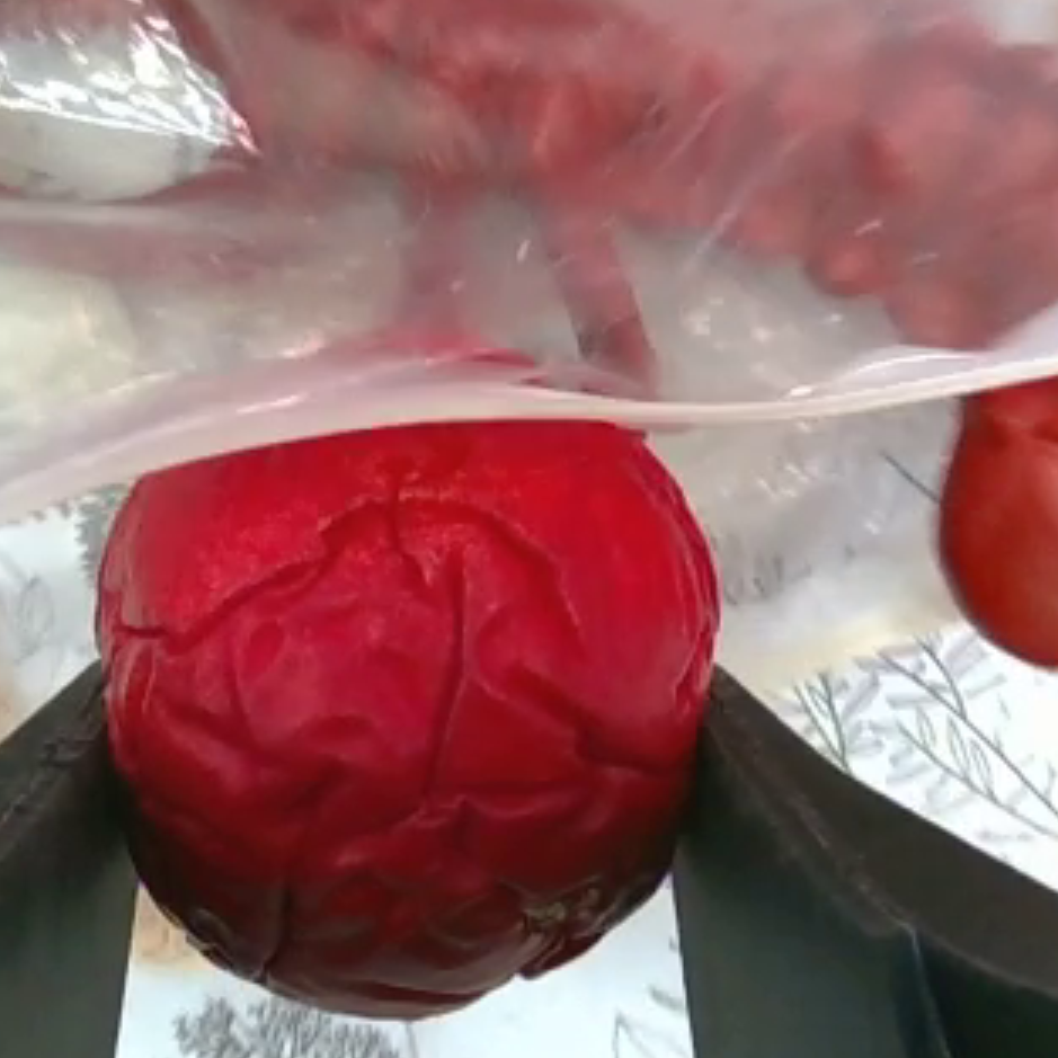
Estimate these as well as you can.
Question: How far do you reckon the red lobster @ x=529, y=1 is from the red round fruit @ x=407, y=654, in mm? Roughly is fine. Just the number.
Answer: 112

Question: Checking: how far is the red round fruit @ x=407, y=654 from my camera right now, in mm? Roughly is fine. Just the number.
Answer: 107

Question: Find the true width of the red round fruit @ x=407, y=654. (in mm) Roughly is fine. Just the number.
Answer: 53

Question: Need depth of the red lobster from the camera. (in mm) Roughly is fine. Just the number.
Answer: 181

